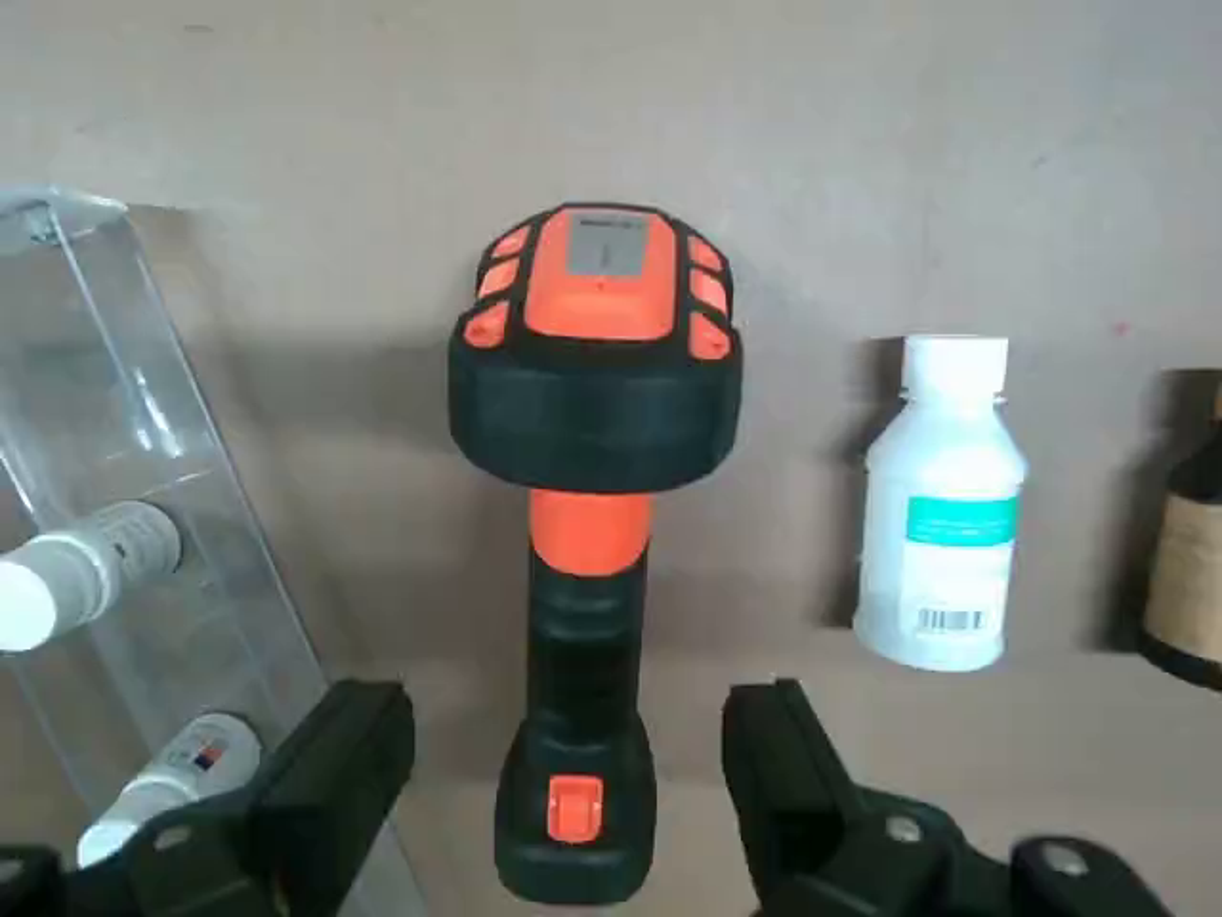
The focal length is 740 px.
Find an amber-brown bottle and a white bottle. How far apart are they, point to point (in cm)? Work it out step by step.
Amber-brown bottle: pixel (1194, 554), depth ≈ 22.9 cm
White bottle: pixel (936, 505), depth ≈ 21.3 cm
Gap in the image plane ≈ 9.0 cm
Depth gap = 22.9 - 21.3 = 1.6 cm
Distance = √(gap in the image plane² + depth gap²) = √(9.0² + 1.6²) = 9.1 cm
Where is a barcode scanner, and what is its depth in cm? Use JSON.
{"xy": [594, 461], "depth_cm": 15.7}
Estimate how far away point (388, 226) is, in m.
0.234
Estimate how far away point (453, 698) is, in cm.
27.3
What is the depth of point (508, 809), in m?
0.206
